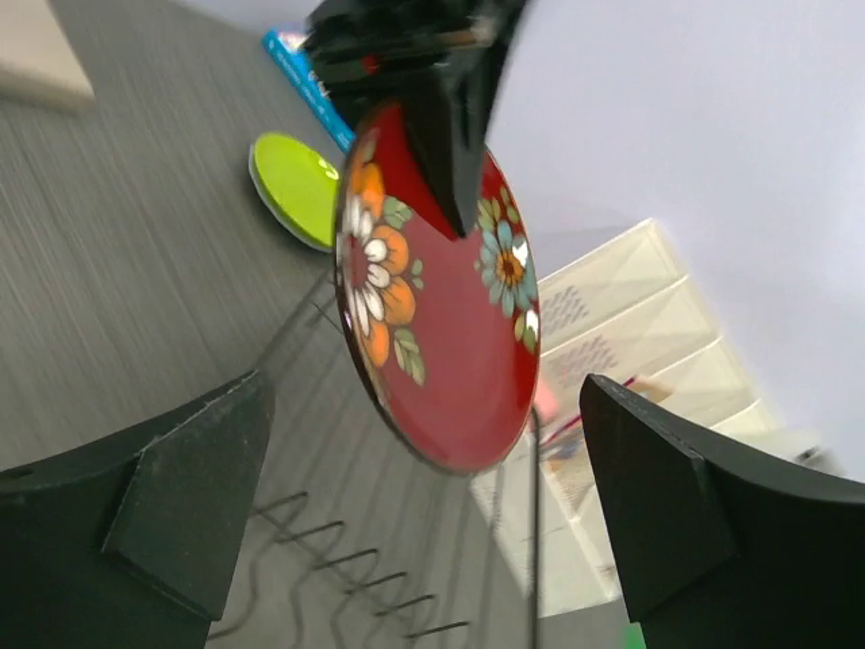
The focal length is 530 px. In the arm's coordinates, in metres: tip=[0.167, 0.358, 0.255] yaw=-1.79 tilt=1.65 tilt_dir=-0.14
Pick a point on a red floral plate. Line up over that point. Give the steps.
Red floral plate: pixel (439, 304)
Where the gripper would land: (63, 591)
Gap right in the picture ≈ 0.026 m
Gap up in the picture ≈ 0.069 m
Picture right, in the arm's axes = (cos(yaw), sin(yaw)) = (cos(-1.79), sin(-1.79)) = (-0.217, -0.976)
Picture up, in the arm's axes = (-sin(yaw), cos(yaw)) = (0.976, -0.217)
Move = gap right × picture right + gap up × picture up = 0.026 × (-0.217, -0.976) + 0.069 × (0.976, -0.217) = (0.062, -0.040) m
New position = tip + move = (0.167, 0.358) + (0.062, -0.040) = (0.229, 0.318) m
Distance to move = √(0.062² + (-0.040)²) = 0.074 m
Lined up to begin with (within 0.02 m)? 0.074 ≥ 0.02, so no
